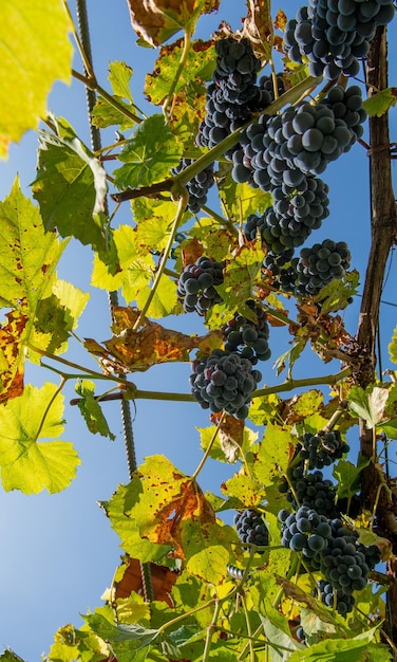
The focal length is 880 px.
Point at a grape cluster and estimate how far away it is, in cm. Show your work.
Location: (300, 140)
Endpoints: (233, 178), (361, 105)
Size in the image = √((361 - 233)² + (178 - 105)²) = 147 px
Real size ≈ 12.5 cm
Distance from the camera = focal length · real size / size in the image = 880 · 12.5 / 147 = 74.8 cm
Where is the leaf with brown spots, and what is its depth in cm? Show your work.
Location: (147, 343)
Endpoints: (84, 342), (221, 344)
Size in the image = √((221 - 84)² + (344 - 342)²) = 137 px
Real size ≈ 13.2 cm
Distance from the camera = focal length · real size / size in the image = 880 · 13.2 / 137 = 84.8 cm
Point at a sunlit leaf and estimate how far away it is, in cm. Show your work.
Location: (73, 190)
Endpoints: (52, 117), (113, 272)
Size in the image = √((113 - 52)² + (272 - 117)²) = 167 px
Real size ≈ 14.3 cm
Distance from the camera = focal length · real size / size in the image = 880 · 14.3 / 167 = 75.4 cm
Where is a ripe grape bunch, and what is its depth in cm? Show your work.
Location: (289, 221)
Endpoints: (264, 265), (324, 183)
Size in the image = √((324 - 264)² + (265 - 183)²) = 102 px
Real size ≈ 10.4 cm
Distance from the camera = focal length · real size / size in the image = 880 · 10.4 / 102 = 89.7 cm
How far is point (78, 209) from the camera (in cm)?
75.6
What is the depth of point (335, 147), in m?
0.73
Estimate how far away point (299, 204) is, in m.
0.85
